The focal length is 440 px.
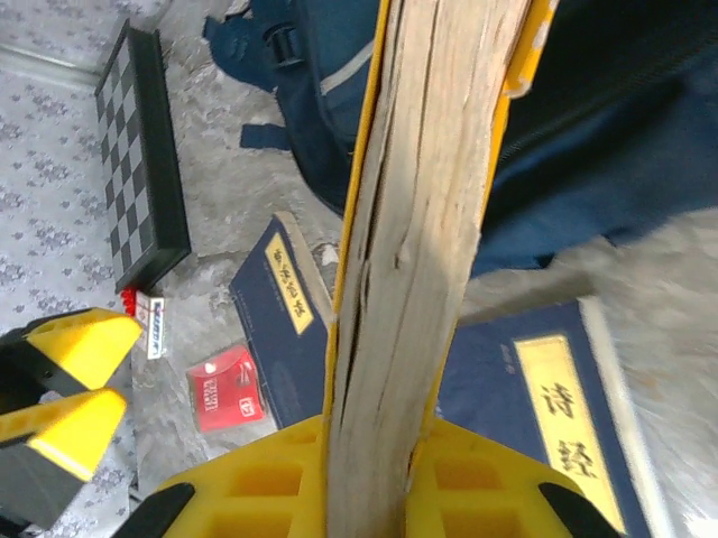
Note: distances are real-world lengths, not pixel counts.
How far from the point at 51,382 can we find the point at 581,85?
309 mm

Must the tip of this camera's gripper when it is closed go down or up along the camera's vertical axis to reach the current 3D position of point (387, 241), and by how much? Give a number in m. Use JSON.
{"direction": "up", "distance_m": 0.039}

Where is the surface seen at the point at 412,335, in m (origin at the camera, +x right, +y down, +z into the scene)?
(0.007, 0.009, 0.057)

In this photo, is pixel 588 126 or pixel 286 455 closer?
pixel 286 455

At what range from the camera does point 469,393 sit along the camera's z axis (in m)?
0.26

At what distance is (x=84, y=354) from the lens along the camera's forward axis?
0.829 ft

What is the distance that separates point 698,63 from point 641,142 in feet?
0.10

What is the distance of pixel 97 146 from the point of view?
755 mm

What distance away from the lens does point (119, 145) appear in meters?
0.64

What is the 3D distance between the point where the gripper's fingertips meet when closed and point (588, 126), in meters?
0.15

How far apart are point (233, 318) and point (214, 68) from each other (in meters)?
0.29

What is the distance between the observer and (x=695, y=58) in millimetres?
144

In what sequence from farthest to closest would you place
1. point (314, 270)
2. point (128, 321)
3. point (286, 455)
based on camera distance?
point (314, 270)
point (128, 321)
point (286, 455)

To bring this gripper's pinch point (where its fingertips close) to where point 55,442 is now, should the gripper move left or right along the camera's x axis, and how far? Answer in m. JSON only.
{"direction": "left", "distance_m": 0.133}

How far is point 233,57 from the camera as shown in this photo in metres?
0.42

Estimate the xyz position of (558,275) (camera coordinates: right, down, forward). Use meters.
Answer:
(0.108, 0.004, 0.239)

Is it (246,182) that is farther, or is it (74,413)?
(246,182)

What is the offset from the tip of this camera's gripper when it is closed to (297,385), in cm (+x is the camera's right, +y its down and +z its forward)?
(-5.7, 6.7, 29.2)

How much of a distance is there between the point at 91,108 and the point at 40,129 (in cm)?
9.1

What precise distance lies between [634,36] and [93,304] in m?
0.79

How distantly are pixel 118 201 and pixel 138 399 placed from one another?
0.32 meters

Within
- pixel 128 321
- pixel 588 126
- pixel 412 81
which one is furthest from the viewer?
pixel 128 321

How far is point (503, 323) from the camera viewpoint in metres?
0.24

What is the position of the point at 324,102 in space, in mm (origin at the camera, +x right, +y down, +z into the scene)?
(-24, -109, 286)

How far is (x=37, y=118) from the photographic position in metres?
0.70

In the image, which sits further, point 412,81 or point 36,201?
point 36,201

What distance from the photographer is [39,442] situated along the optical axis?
0.18m
